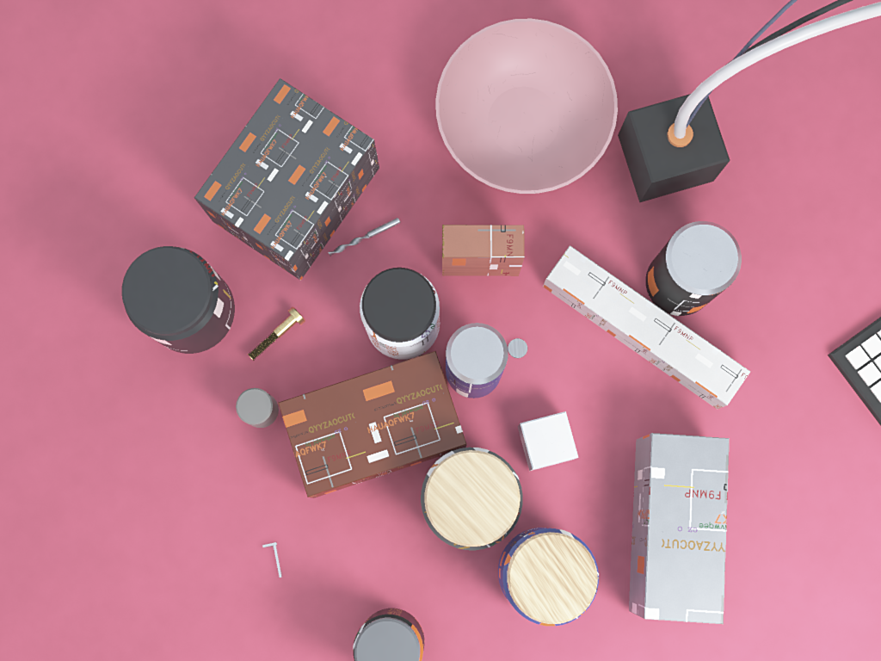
Measure the can near (693, 268) to the jar near (400, 312), straight line. Give it in mm. A rough figure will do.
Answer:
approx. 258 mm
Say the depth of the can near (693, 268). Give it in mm. A rough figure will do.
Answer:
approx. 1098 mm
Point (656, 346) is how far from the camera, in mm? A rough figure will do.
Answer:
approx. 1166 mm
Measure the bowl near (526, 106) to the box near (372, 425), straight line. Give it in mm. A rough figure will do.
Answer:
approx. 353 mm
Guess how far the jar near (400, 312) is from the lens. Give it in mm. A rough figure will do.
Answer:
approx. 1100 mm
Give me the depth of the bowl near (526, 106). Give it in mm. A rough figure will do.
Answer:
approx. 1243 mm
Distance of the box near (372, 425) from camera < 2000 mm? Return a boolean.
Answer:
true
Need depth of point (670, 247) from the camera. Give it in mm. A rough figure will do.
Answer:
approx. 1103 mm
